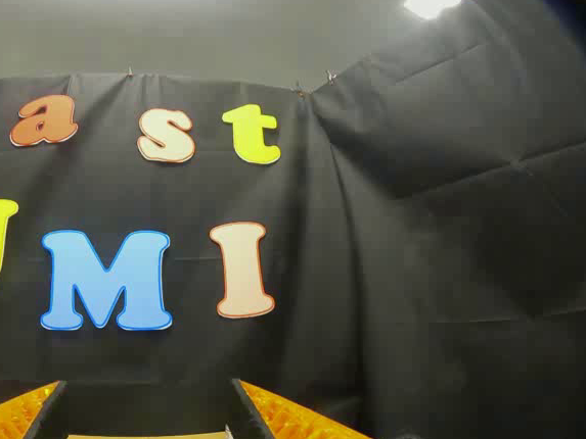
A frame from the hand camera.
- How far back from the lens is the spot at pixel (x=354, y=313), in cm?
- 94.9 cm.
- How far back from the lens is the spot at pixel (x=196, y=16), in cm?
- 172.6 cm.
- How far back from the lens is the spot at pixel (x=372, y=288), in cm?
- 90.7 cm.
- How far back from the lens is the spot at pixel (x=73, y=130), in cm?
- 88.2 cm.
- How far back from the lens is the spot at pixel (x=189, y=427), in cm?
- 70.6 cm.
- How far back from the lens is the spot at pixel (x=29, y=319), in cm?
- 59.7 cm.
